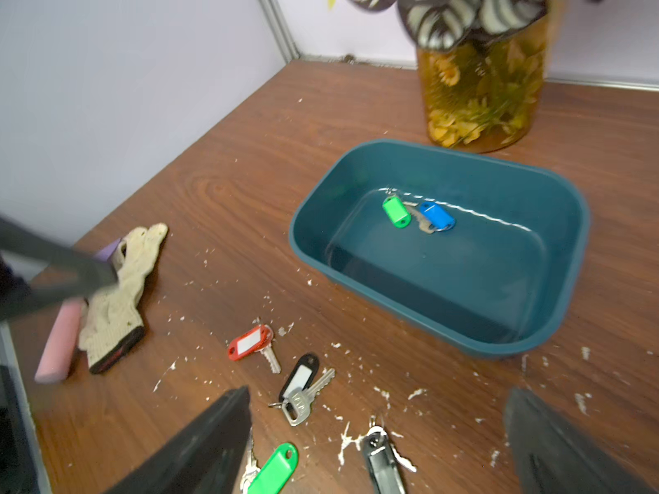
Viewed through the wrist-mounted camera, the plant pot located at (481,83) is displaced vertically from the gripper's boresight by 10 cm up.
Relative to the jaws, the side-to-side position of the plant pot is 13 cm to the right.
With respect to the fingers, the red-tagged key located at (256,338) is located on the left.
The red-tagged key located at (256,338) lies ahead of the gripper tips, along the gripper axis, by 16 cm.
Relative to the camera, the plant pot sits at a depth of 30 cm.
